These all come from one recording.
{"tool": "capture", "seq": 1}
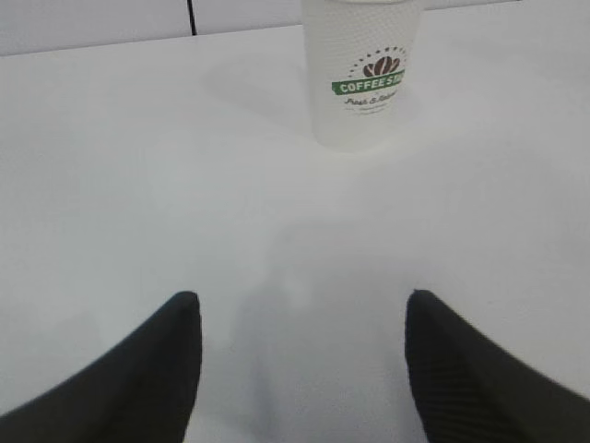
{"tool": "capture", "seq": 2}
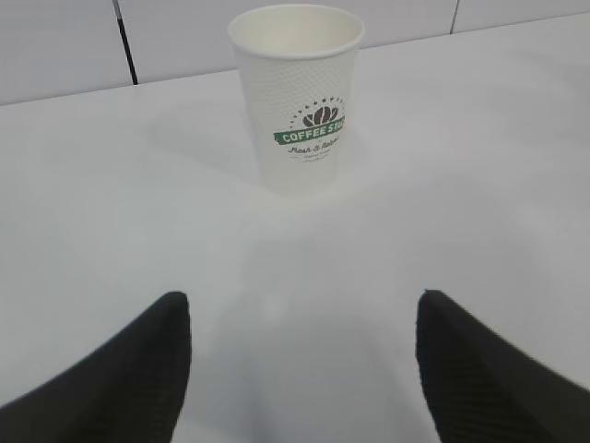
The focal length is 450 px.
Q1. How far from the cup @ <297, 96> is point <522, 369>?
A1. 0.224 m

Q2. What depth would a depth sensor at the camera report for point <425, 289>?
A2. 0.277 m

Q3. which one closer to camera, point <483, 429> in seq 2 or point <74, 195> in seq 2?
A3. point <483, 429> in seq 2

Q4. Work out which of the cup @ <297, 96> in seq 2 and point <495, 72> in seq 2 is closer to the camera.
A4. the cup @ <297, 96> in seq 2

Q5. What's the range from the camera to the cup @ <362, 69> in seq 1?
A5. 0.288 m

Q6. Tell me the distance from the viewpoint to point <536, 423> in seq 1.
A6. 0.064 m

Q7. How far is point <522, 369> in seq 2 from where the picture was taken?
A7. 0.078 m

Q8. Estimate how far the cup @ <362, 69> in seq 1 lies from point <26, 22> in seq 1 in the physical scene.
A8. 0.355 m

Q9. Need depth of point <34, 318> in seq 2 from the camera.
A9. 0.262 m

